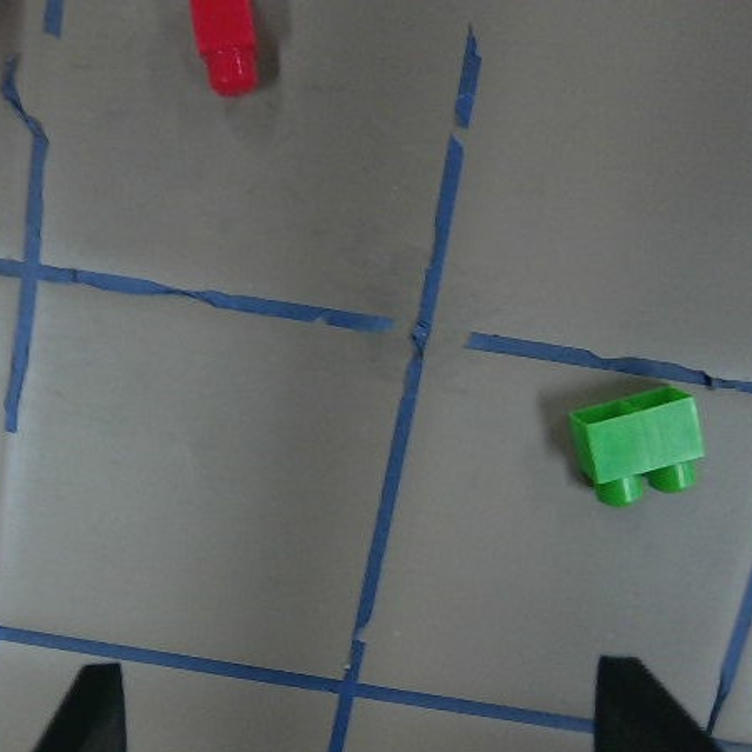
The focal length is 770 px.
**Question:** Before approaching the green block, how far must I move horizontally and vertically to be lined up?
**Answer:** right 182 millimeters / up 13 millimeters

**Question:** If we only count the gripper's forward direction, how far is the green block from the fingertips?
**Answer:** about 280 millimeters

